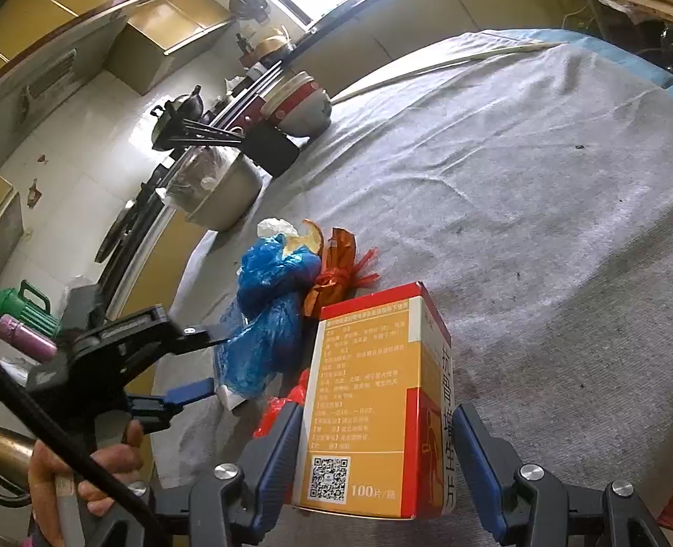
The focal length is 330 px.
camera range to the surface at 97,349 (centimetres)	16.6
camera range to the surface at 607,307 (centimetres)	11.3
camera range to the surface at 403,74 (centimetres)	49.7
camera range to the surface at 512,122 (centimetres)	23.8
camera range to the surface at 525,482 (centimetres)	5.9
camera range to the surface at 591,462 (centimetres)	8.5
